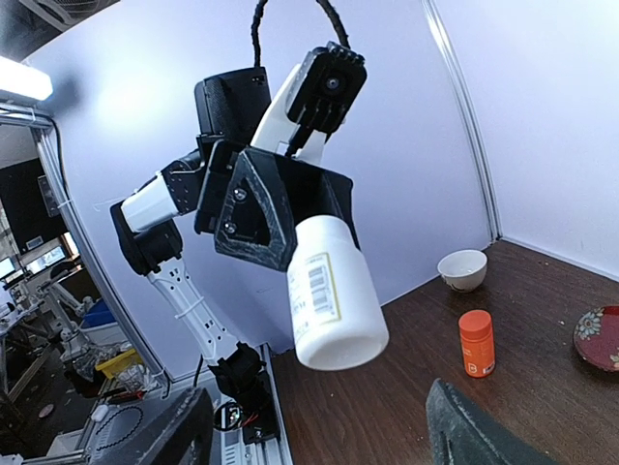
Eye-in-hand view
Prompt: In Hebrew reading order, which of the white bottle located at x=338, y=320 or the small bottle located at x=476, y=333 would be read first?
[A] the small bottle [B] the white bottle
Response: A

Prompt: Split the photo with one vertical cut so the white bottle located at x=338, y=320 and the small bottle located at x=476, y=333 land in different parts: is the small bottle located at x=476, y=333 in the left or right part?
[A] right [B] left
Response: A

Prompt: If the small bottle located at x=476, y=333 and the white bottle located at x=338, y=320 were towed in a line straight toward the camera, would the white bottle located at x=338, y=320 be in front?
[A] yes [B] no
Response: A

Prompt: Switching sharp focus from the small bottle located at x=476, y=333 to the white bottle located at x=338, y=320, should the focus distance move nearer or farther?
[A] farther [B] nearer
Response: B

